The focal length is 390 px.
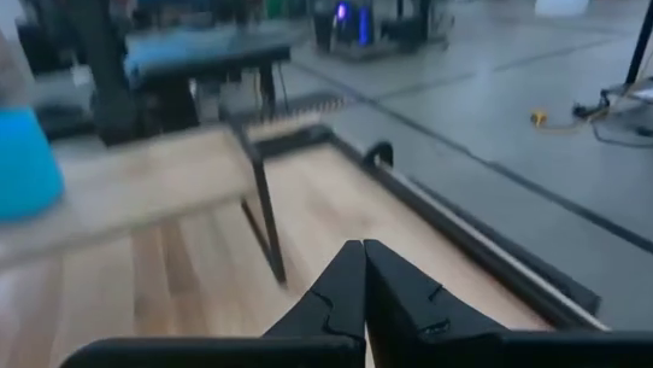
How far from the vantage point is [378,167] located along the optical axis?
2.270 ft

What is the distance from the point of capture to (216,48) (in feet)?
3.471

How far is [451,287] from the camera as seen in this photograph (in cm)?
45.8

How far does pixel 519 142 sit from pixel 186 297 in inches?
100.56

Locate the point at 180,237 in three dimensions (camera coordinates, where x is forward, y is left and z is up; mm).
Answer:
(591, 223, -81)

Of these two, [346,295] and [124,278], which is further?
[124,278]

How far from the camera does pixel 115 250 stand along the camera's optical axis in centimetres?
57.7

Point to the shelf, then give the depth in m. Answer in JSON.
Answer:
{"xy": [93, 197], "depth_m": 0.419}

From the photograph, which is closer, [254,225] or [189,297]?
[189,297]

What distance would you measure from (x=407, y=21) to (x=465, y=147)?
2.522 meters

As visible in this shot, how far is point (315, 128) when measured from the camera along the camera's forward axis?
86.0cm

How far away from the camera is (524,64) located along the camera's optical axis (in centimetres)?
387.3

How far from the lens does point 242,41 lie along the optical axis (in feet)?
3.675

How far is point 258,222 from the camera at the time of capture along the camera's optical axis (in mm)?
605

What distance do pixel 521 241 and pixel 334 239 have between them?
1493 mm

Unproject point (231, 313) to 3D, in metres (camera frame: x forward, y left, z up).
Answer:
(0.454, 0.111, -0.151)

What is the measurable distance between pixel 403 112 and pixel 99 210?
2971 millimetres

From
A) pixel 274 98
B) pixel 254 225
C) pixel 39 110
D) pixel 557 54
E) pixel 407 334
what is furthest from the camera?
pixel 557 54
